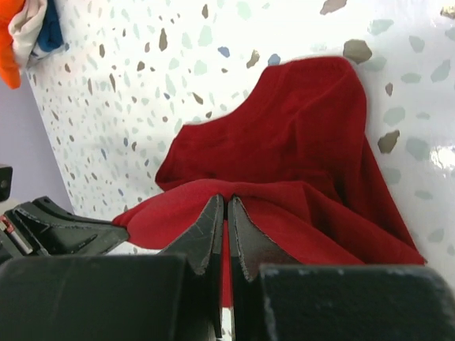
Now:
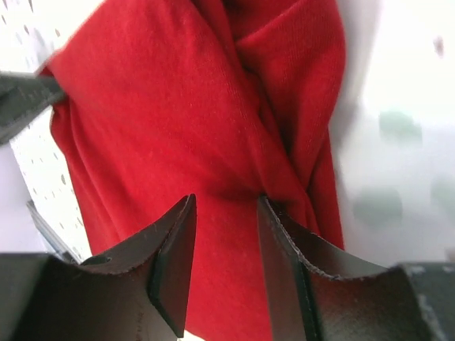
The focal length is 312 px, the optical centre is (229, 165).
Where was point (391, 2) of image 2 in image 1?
[305, 49]
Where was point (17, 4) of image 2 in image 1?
[102, 89]
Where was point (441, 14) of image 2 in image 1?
[321, 50]
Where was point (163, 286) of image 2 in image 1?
on the gripper
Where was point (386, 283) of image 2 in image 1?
on the gripper
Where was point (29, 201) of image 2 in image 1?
hidden
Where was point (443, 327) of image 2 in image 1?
on the gripper
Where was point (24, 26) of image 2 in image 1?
[105, 102]
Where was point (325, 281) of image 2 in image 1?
on the gripper
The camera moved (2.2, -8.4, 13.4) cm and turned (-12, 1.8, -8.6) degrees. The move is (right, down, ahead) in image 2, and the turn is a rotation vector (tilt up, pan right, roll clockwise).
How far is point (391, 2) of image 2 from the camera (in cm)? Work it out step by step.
Match in image 1: (305, 49)
Lens distortion: small
With the camera's turn undone = (305, 49) rotated by (12, -1.8, 8.6) degrees = (325, -17)
Parallax in x = 325 - 391 = -66 px
Pixels from centre = 325 - 229 = 96 px
Depth = (focal length · move right - pixels from centre · move ahead) / parallax = (312 · 2.2 - 96 · 13.4) / (-66) = (686.4 - 1286.4) / (-66) = -600 / (-66) = 9.1 cm
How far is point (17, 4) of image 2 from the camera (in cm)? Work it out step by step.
Match in image 1: (102, 89)
Lens distortion: small
With the camera's turn undone = (102, 89) rotated by (12, -1.8, 8.6) degrees = (98, -8)
Parallax in x = 98 - 17 = 81 px
Pixels from centre = 98 - 229 = -131 px
Depth = (focal length · move right - pixels from centre · move ahead) / parallax = (312 · 2.2 - (-131) · 13.4) / 81 = (686.4 - (-1755.4)) / 81 = 2441.8 / 81 = 30.1 cm
